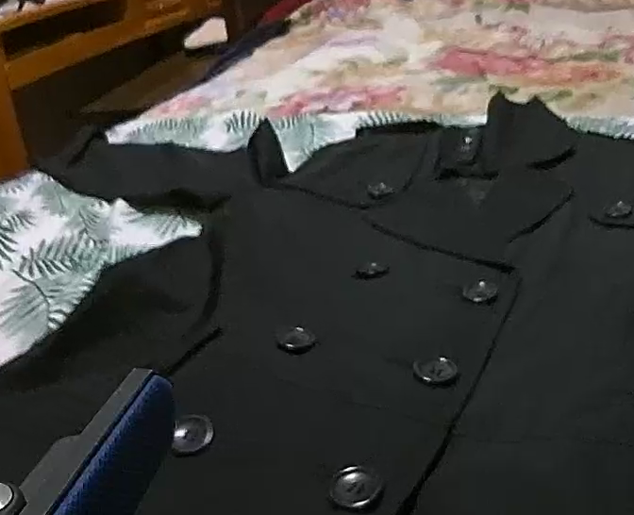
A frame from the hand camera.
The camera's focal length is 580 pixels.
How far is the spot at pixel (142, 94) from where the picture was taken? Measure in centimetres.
It's 154.5 centimetres away.

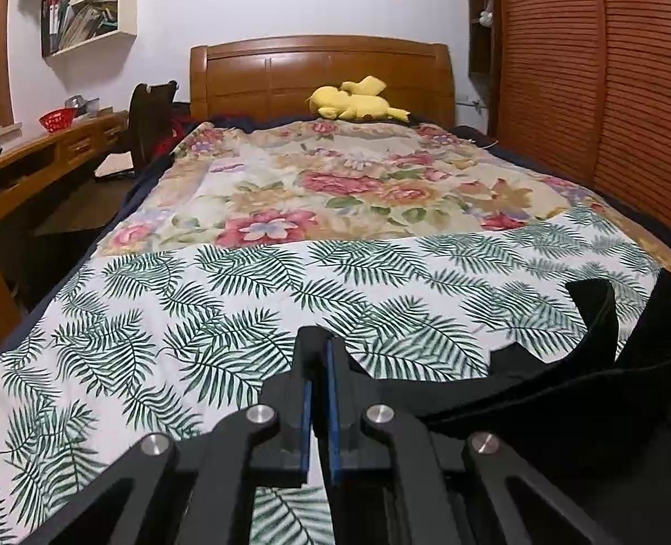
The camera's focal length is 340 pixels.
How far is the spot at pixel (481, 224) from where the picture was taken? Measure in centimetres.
It's 72.2 centimetres away.

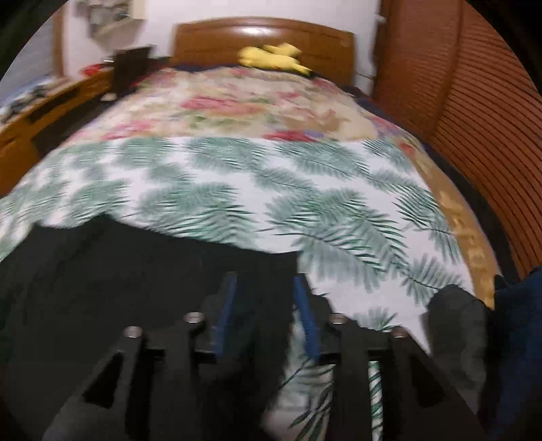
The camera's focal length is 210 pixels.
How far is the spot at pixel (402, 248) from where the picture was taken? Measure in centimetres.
It's 24.0 centimetres away.

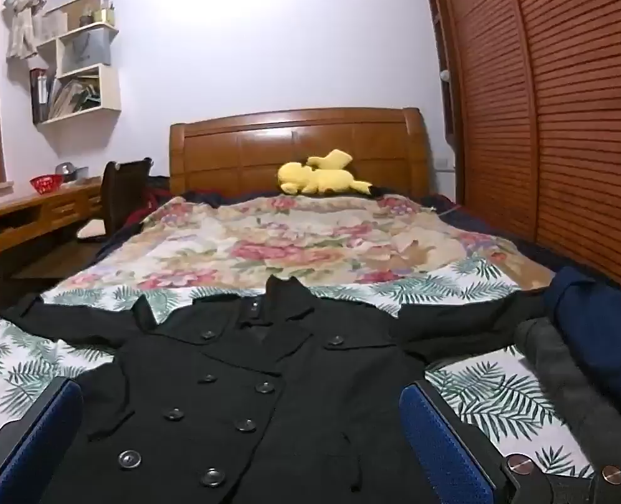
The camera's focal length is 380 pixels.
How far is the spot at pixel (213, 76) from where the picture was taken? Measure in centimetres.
It's 209.4 centimetres away.

